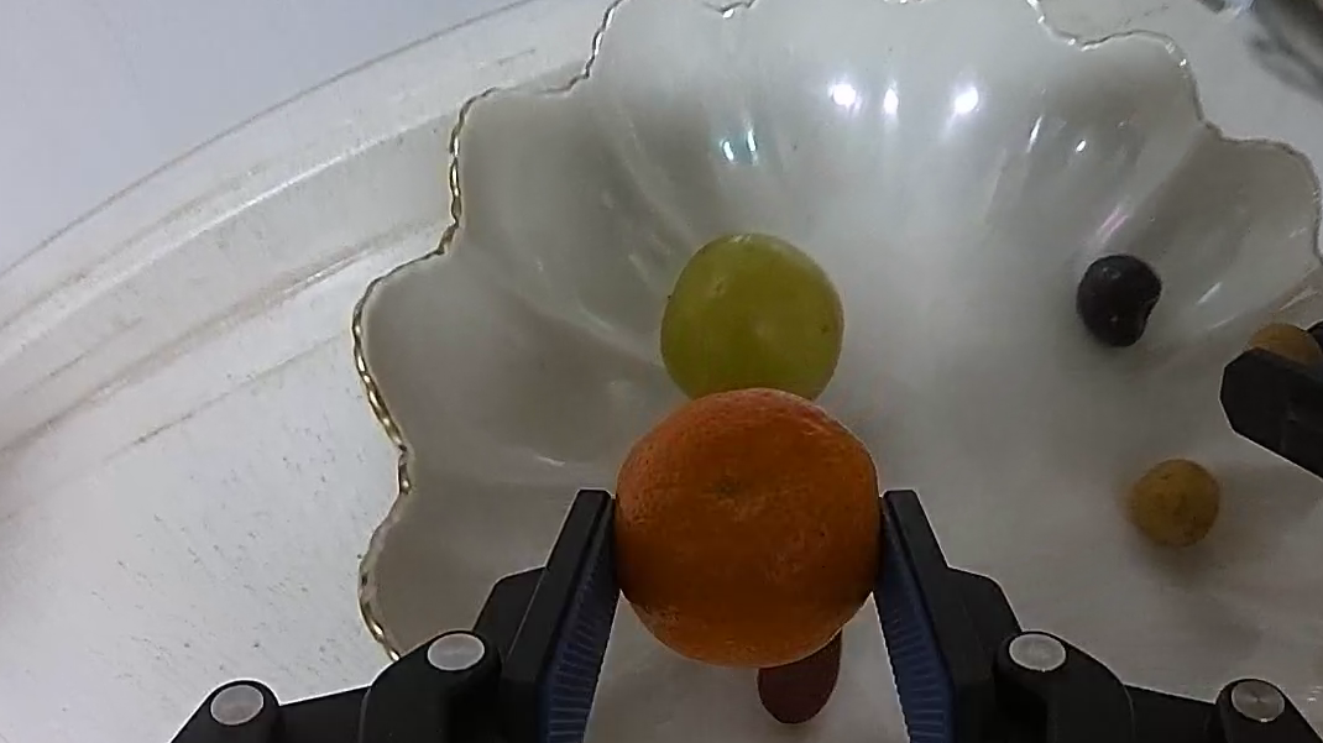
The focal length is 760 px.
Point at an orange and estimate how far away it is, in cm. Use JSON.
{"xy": [748, 526], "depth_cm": 10.3}
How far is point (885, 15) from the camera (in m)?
0.233
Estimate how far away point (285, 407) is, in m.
0.215
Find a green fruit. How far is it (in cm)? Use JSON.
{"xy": [753, 312], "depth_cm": 18.4}
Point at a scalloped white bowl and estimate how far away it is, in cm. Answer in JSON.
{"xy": [531, 120], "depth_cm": 19.3}
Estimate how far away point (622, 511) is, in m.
0.109
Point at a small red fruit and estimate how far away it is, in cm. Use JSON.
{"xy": [800, 684], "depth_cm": 16.7}
